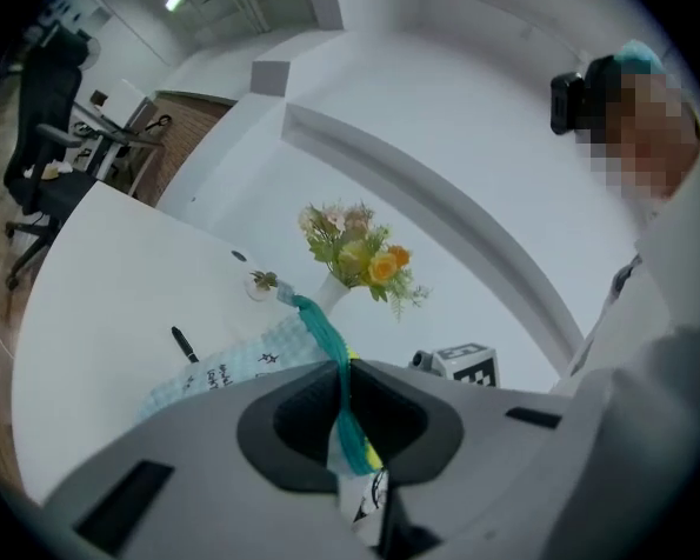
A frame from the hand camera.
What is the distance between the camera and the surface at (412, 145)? about 22.3 inches
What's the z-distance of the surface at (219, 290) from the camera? about 13.9 inches
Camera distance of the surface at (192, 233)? about 17.1 inches
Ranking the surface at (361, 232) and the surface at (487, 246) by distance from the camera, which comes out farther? the surface at (487, 246)
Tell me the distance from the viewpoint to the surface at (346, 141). about 28.9 inches
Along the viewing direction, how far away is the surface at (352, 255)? about 11.8 inches
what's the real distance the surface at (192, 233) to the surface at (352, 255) about 20.8 inches
